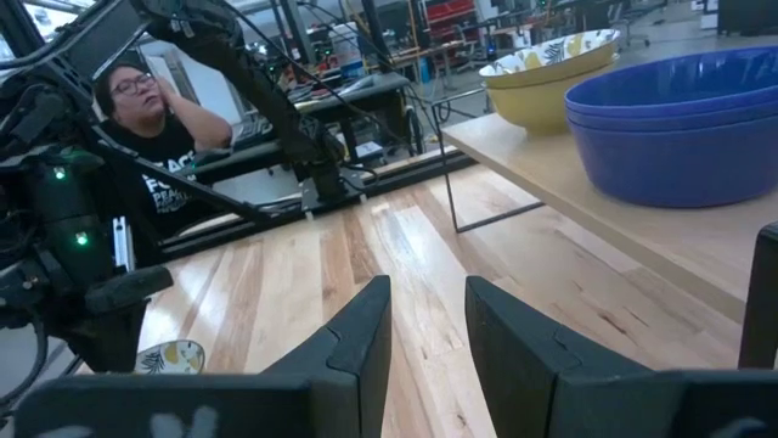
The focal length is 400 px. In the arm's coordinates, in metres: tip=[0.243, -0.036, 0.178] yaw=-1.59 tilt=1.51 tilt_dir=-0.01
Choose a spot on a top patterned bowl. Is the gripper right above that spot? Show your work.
Top patterned bowl: pixel (536, 68)
Spot straight below the gripper: below the picture
Offset right in the picture ≈ 0.113 m
Offset up in the picture ≈ 0.245 m
Picture right, in the arm's axes = (cos(yaw), sin(yaw)) = (cos(-1.59), sin(-1.59)) = (-0.019, -1.000)
Picture up, in the arm's axes = (-sin(yaw), cos(yaw)) = (1.000, -0.019)
Move = offset right × picture right + offset up × picture up = 0.113 × (-0.019, -1.000) + 0.245 × (1.000, -0.019) = (0.243, -0.118) m
New position = tip + move = (0.243, -0.036) + (0.243, -0.118) = (0.486, -0.154) m
Length of the move = √(0.243² + (-0.118)²) = 0.270 m
Lined up (within 0.02 m)? 0.270 ≥ 0.02, so no
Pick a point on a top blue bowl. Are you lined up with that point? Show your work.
Top blue bowl: pixel (703, 83)
Spot straight below the gripper: below the picture
Offset right in the picture ≈ 0.192 m
Offset up in the picture ≈ 0.169 m
Picture right, in the arm's axes = (cos(yaw), sin(yaw)) = (cos(-1.59), sin(-1.59)) = (-0.019, -1.000)
Picture up, in the arm's axes = (-sin(yaw), cos(yaw)) = (1.000, -0.019)
Move = offset right × picture right + offset up × picture up = 0.192 × (-0.019, -1.000) + 0.169 × (1.000, -0.019) = (0.165, -0.195) m
New position = tip + move = (0.243, -0.036) + (0.165, -0.195) = (0.408, -0.231) m
Length of the move = √(0.165² + (-0.195)²) = 0.255 m
Lined up (within 0.02 m)? 0.255 ≥ 0.02, so no
